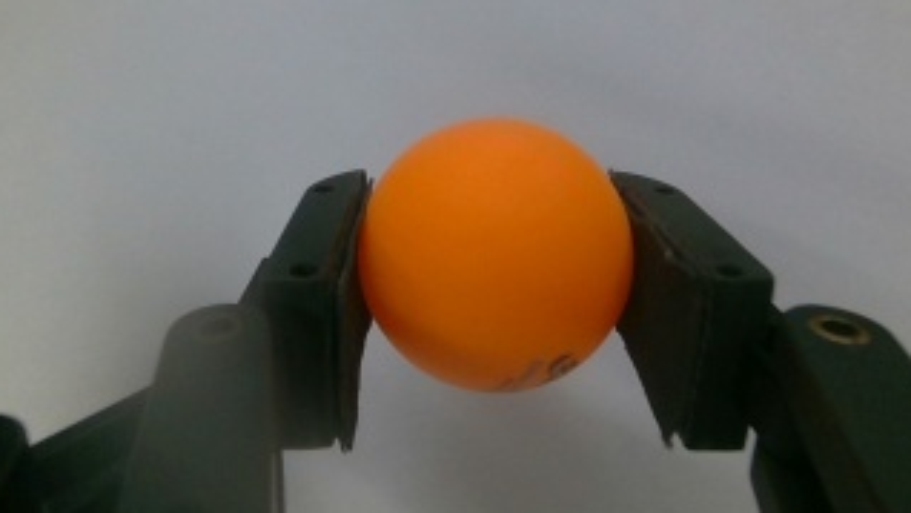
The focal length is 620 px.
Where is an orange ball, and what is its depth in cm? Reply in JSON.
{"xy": [494, 247], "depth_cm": 7.1}
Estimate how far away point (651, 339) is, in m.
0.080
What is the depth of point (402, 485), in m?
0.137
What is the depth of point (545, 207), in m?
0.072
